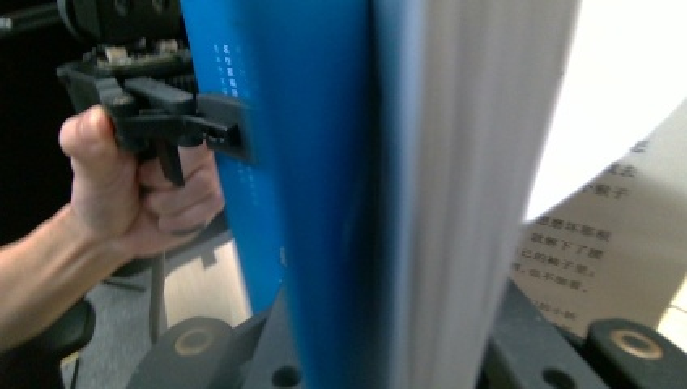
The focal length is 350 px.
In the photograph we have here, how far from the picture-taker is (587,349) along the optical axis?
0.062 m

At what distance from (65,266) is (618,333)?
0.966 feet

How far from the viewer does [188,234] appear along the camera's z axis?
0.227 m

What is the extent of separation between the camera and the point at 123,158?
178 millimetres

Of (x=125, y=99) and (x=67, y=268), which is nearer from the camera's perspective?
(x=125, y=99)

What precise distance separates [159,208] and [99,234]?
0.136ft

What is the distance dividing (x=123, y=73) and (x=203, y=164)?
0.060m

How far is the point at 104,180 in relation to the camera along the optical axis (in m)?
0.182

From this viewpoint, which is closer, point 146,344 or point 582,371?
point 582,371

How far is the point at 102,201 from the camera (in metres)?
0.191

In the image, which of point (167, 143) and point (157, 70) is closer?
point (167, 143)

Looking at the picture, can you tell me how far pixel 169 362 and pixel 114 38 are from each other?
16.9cm

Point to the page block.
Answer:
(452, 201)

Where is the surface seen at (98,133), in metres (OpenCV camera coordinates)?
(-0.111, -0.027, 0.159)

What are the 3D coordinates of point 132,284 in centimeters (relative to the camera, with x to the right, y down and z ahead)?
(-100.5, 43.2, 166.9)

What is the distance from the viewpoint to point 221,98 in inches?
5.06

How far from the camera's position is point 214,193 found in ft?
0.696

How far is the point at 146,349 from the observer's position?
4.391 feet
